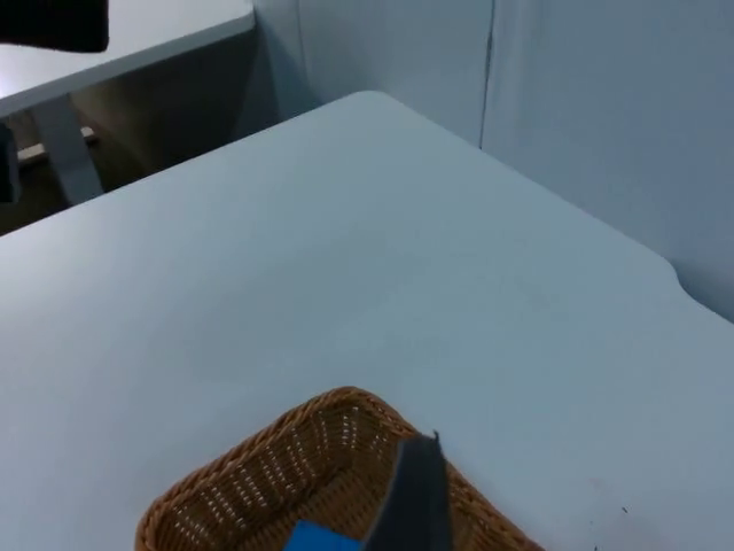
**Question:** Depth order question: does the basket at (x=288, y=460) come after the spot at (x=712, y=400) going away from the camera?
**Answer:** nope

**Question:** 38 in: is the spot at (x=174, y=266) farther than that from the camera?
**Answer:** nope

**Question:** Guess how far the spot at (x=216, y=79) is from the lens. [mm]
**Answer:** approximately 1316 mm

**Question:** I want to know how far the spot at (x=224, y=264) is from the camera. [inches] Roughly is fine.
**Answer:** approximately 29 in

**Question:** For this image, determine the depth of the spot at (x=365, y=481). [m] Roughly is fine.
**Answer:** approximately 0.53 m

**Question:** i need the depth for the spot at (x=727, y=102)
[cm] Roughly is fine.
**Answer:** approximately 59 cm

